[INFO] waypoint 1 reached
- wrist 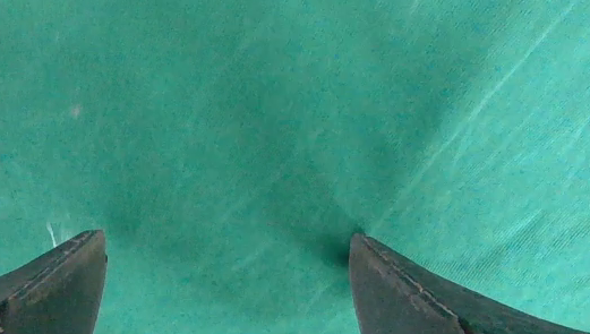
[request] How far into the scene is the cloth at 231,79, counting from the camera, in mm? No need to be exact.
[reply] 124
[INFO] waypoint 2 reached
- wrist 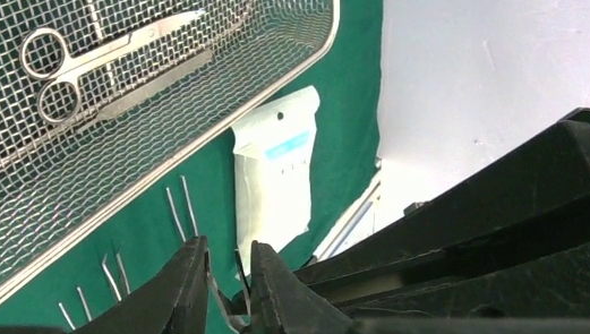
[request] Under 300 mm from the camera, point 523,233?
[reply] Yes.
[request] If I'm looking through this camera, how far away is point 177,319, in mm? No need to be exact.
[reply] 79
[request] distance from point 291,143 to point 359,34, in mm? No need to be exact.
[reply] 217
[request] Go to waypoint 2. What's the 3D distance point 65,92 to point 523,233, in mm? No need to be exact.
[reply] 234
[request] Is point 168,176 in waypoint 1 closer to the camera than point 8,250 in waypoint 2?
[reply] Yes.
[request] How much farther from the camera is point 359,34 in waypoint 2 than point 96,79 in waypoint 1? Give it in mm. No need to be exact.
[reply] 463
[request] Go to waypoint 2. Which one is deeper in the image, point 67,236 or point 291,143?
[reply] point 291,143
